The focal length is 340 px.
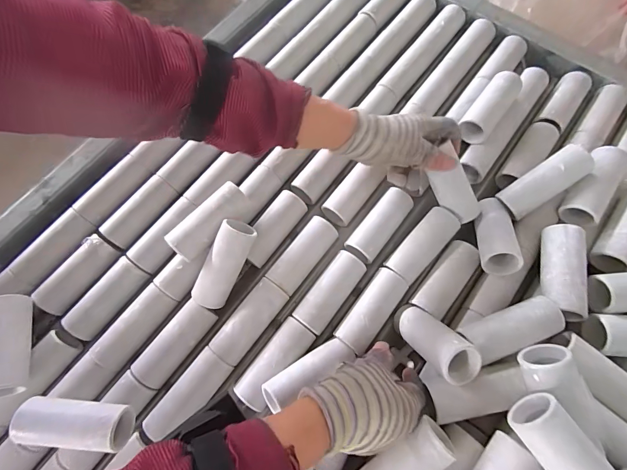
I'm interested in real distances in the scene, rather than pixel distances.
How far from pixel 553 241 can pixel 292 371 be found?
319mm

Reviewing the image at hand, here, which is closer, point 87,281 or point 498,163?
point 87,281

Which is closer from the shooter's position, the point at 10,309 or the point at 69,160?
the point at 10,309

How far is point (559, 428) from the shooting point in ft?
0.835

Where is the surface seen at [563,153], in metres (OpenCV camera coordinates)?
(0.293, -0.096, 0.403)

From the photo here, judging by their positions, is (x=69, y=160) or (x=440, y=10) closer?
(x=69, y=160)

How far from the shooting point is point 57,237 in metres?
0.432

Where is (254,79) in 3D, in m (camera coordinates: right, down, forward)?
(-0.049, -0.128, 0.283)

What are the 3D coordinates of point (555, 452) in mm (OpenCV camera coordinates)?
(179, 162, 255)

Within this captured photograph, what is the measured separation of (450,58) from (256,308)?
45.7 cm

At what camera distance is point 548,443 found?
0.256m

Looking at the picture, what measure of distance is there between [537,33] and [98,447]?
776 mm

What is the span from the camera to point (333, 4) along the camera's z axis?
551 mm

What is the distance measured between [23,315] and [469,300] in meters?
0.498

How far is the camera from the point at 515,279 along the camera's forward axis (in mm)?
402

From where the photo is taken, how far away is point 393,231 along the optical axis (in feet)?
1.419

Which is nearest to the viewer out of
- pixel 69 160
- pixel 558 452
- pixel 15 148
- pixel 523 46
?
pixel 558 452

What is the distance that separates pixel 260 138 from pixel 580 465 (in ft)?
1.144

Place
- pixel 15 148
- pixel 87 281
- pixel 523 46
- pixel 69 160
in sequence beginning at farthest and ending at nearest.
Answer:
pixel 15 148 > pixel 523 46 > pixel 69 160 > pixel 87 281

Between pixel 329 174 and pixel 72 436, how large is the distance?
0.386 metres

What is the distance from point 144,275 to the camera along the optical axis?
42.1cm

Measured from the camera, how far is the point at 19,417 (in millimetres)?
330

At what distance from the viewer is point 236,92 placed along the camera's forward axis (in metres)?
0.273
